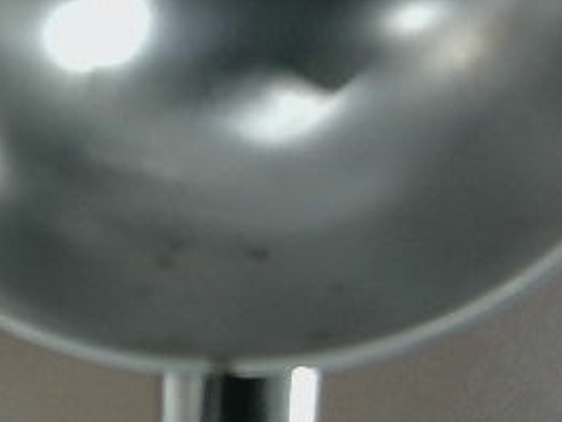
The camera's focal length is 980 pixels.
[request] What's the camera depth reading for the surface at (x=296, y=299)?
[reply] around 108 mm
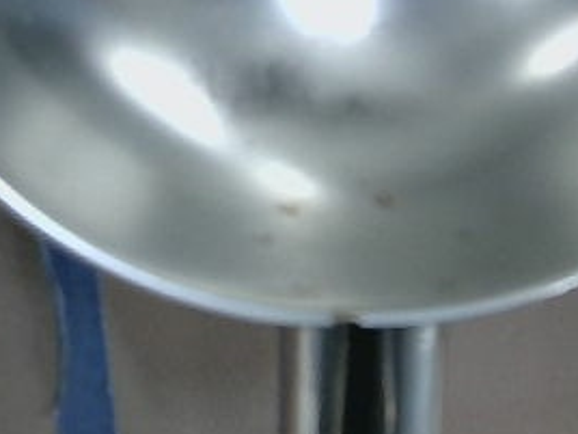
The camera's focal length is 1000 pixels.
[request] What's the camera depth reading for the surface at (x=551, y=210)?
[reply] around 113 mm
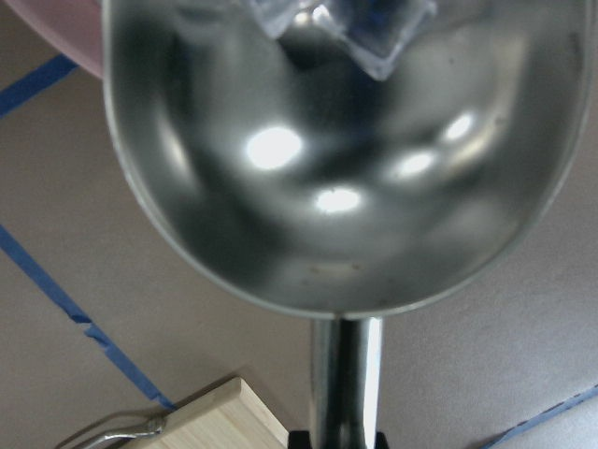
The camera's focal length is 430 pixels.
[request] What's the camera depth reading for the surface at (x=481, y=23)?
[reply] around 111 mm
